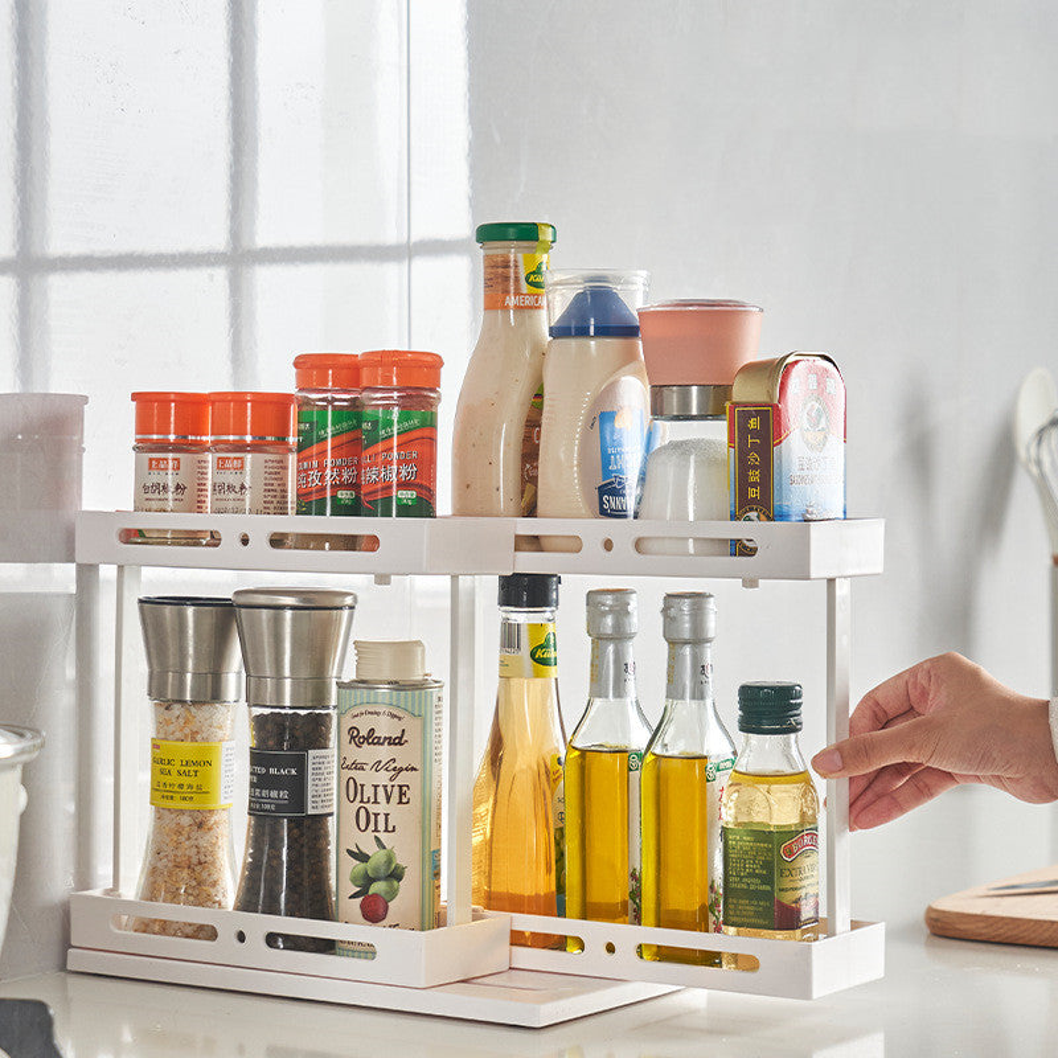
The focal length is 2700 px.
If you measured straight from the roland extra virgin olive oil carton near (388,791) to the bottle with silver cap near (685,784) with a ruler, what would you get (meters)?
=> I'd say 0.16 metres.
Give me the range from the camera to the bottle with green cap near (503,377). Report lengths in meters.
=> It's 1.55 metres away.
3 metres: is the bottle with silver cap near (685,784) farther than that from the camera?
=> no
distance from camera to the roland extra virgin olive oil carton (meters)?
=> I'd estimate 1.48 metres.
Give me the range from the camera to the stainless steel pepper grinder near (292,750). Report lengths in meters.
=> That's 1.51 metres.
